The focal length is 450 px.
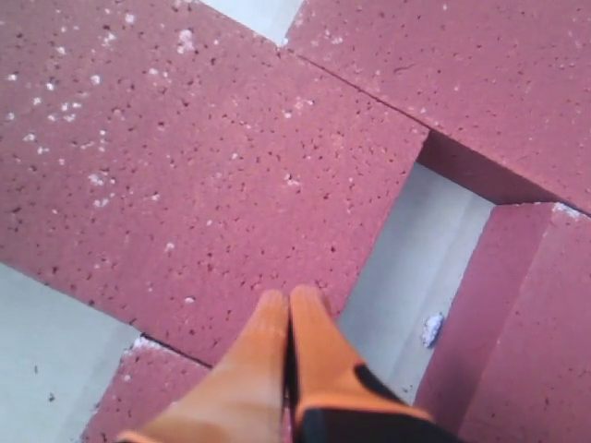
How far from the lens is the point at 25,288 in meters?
0.207

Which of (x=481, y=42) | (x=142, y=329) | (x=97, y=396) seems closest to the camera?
(x=142, y=329)

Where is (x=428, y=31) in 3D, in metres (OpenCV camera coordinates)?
(0.054, -0.068, 0.182)

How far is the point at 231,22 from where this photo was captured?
0.566 ft

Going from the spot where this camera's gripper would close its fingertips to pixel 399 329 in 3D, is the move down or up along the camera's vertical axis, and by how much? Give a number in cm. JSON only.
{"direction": "down", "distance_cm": 3.0}

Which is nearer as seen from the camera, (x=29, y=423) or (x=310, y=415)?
(x=310, y=415)

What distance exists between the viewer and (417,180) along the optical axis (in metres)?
0.225

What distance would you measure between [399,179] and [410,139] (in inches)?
0.64

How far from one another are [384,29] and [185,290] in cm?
12.6

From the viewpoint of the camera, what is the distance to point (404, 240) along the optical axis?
0.731 ft

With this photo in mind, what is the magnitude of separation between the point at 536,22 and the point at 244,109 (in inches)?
4.94

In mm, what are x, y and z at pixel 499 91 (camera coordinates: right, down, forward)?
(82, -44, 184)

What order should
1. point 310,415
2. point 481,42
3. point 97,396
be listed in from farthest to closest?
1. point 97,396
2. point 481,42
3. point 310,415

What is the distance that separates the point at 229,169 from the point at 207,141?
0.043ft

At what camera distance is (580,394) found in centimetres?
18.0

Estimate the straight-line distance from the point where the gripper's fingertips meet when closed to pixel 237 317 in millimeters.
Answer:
52

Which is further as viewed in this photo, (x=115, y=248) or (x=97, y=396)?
(x=97, y=396)

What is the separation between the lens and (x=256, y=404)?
6.8 cm

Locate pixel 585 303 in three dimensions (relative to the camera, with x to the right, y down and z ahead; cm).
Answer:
(11.6, 4.0, 18.3)

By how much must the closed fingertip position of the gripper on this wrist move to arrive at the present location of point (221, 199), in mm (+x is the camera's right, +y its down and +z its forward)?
(-27, -33, 49)

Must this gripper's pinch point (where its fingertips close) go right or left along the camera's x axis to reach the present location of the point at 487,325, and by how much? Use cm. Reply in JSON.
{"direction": "right", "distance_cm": 7.9}

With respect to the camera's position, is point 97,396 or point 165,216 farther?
point 97,396

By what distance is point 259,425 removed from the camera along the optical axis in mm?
62

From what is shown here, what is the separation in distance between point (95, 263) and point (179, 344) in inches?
1.64

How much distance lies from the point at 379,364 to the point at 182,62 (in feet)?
0.526

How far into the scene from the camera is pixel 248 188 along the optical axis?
17.0 centimetres

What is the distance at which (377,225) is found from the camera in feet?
0.575
